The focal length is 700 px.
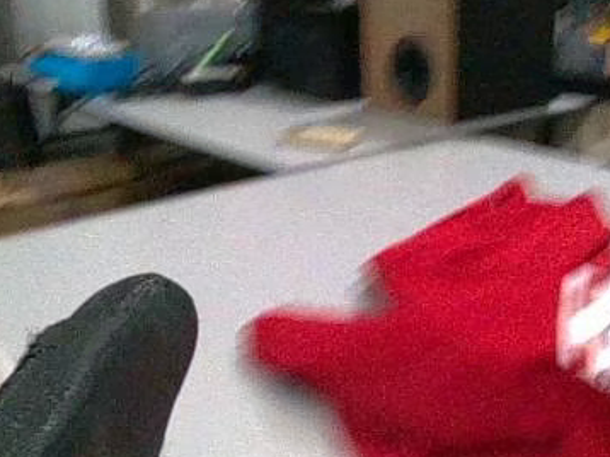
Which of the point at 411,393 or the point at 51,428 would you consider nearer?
the point at 51,428

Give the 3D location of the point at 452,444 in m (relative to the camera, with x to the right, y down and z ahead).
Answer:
(0.075, 0.110, 0.343)

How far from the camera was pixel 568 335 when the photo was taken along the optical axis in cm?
37.8

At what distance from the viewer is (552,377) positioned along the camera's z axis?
1.115ft

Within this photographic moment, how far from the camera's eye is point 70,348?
7.6 centimetres

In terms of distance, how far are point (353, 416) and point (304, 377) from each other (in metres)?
0.044

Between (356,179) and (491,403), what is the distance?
54.3cm

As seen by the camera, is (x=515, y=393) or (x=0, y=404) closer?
(x=0, y=404)

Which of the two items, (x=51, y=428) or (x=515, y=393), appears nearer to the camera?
(x=51, y=428)

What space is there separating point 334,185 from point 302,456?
51.0 centimetres

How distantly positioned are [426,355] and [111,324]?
0.300m

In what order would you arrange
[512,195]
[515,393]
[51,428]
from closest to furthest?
[51,428]
[515,393]
[512,195]

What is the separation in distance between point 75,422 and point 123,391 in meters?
0.011

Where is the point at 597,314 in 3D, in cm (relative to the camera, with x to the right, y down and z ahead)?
(16.8, 5.0, 38.6)

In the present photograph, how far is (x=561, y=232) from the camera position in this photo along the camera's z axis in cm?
62.2

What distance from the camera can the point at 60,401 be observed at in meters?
0.067

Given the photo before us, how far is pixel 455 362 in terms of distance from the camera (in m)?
0.352

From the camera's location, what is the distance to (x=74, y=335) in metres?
0.078

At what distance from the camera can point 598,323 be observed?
1.255 ft

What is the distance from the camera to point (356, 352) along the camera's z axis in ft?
1.277

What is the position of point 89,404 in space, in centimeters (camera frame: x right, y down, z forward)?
(-2.1, 1.7, 6.9)

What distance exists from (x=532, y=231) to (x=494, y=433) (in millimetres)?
320

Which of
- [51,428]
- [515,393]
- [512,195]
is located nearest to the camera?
[51,428]
